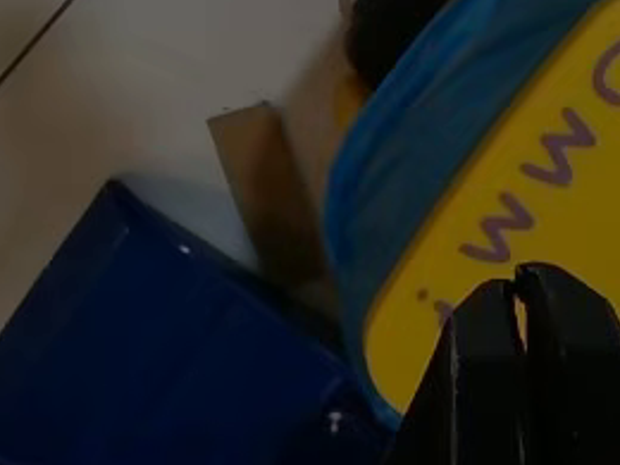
Prompt: Say the depth of the blue bag at [459, 72]. Answer in inches. Number only.
Response: 17.7

Prompt: How far into the scene is pixel [137, 230], counting from the camera (inches)? Number only.
Response: 28.8

Prompt: How much further away from here is pixel [349, 134] than pixel [566, 277] (inches)? Number only.
Response: 16.3

Prompt: Give me the direct distance from the blue bag at [459, 72] to pixel [597, 456]. Answer in inches. Number only.
Response: 15.4

Prompt: Judge whether pixel [578, 222] lies more than 35 inches away from the camera. True or false?
Response: False.

Prompt: Who is nearer to the camera, pixel [36, 270] or pixel [597, 456]?
Response: pixel [597, 456]

Prompt: distance from pixel [349, 134] to pixel [261, 56] (inches)? Number only.
Response: 7.6

